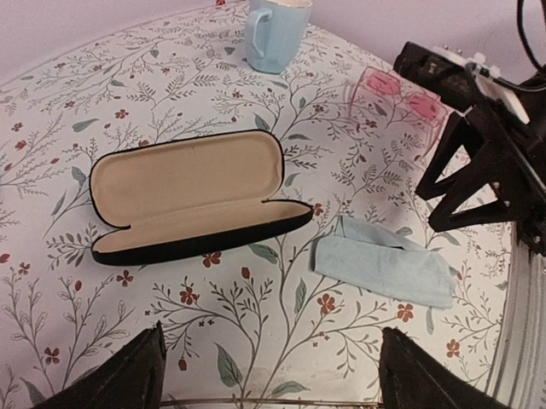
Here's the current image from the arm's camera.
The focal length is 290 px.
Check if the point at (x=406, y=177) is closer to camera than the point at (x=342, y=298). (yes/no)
No

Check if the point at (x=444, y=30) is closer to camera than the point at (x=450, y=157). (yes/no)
No

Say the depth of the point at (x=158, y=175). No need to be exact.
216 mm

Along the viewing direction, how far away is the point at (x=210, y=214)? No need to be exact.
231 mm

